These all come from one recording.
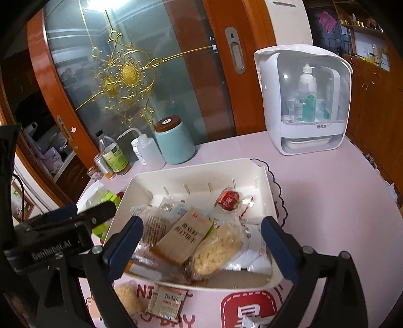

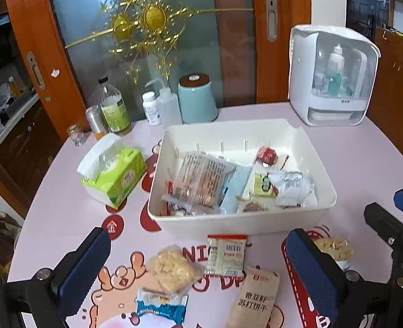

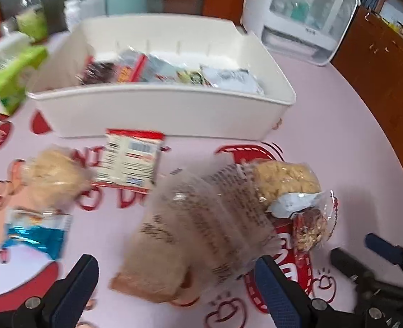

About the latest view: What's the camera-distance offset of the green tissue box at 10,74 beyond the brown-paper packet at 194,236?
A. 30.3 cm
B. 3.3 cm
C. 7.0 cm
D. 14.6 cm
C
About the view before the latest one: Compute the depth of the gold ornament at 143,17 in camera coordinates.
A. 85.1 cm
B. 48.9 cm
B
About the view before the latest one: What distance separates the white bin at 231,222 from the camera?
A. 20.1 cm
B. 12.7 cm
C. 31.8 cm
C
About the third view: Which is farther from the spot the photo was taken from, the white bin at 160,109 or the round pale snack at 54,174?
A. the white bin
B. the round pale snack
A
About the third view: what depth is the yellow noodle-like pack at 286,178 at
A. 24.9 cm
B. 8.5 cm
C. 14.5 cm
A
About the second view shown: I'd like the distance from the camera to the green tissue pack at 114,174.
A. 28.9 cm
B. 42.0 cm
B
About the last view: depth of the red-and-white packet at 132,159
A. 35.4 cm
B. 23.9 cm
B
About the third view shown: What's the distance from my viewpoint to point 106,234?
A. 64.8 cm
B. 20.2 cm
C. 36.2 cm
B
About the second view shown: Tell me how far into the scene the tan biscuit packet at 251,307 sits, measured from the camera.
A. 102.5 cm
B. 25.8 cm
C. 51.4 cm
B
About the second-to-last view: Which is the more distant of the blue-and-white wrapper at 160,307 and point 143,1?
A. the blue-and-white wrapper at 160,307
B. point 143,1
B
